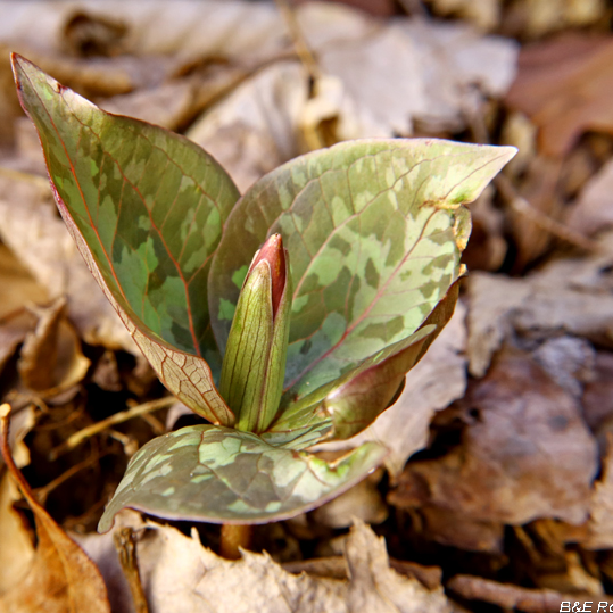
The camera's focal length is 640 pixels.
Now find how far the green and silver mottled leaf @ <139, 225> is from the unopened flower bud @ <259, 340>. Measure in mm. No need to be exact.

33 mm

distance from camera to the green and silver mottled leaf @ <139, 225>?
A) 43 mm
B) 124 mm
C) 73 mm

B

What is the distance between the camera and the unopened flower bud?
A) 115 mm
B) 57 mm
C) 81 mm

A

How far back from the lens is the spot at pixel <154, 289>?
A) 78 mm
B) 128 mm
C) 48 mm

B

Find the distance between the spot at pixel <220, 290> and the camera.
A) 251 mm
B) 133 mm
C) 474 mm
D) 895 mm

B

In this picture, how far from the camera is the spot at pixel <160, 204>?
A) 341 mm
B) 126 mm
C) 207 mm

B

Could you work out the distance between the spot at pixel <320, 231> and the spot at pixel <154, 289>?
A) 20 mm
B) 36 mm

B

